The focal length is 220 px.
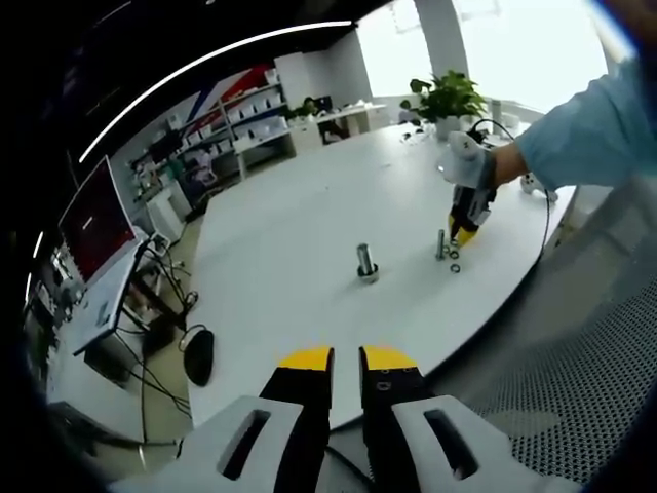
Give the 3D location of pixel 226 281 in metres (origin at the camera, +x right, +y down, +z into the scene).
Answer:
(-0.281, 0.075, 0.471)

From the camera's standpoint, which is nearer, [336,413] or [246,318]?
[336,413]

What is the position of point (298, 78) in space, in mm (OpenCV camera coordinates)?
(-1085, -4226, 4037)

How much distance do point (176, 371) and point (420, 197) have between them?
6.424 ft

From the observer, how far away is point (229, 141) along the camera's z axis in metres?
4.340

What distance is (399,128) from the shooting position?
1.202 metres

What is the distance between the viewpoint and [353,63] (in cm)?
339.0

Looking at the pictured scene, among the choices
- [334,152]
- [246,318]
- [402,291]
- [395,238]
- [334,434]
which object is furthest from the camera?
[334,152]

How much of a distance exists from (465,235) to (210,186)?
4760 mm

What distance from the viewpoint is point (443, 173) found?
277 millimetres

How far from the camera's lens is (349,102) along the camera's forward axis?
13.917 feet

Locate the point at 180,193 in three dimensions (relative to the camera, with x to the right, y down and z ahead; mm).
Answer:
(-2994, -1055, 3100)

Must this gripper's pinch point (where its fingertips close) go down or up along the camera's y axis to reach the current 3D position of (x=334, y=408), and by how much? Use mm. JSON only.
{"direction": "down", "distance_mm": 153}

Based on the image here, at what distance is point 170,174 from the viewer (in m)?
2.963

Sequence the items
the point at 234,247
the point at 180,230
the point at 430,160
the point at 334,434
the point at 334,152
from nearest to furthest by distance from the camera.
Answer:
1. the point at 334,434
2. the point at 234,247
3. the point at 430,160
4. the point at 334,152
5. the point at 180,230

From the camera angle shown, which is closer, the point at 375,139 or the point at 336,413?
the point at 336,413

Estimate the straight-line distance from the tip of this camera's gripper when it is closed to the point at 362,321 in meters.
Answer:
0.206

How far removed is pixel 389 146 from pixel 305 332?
0.916m

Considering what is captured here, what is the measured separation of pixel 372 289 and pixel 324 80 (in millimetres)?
5814

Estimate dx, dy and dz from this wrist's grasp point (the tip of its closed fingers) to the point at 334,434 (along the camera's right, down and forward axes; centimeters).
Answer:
(-0.8, 18.0, 7.6)

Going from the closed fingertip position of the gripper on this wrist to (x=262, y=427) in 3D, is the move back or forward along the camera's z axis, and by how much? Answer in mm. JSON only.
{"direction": "back", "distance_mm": 73}

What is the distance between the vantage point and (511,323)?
9.70 inches

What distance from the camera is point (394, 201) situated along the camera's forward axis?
54.5 centimetres

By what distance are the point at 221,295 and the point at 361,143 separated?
3.288ft

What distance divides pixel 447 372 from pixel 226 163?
5.327 m

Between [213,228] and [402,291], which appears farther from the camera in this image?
[213,228]

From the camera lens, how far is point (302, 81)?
161.72 inches
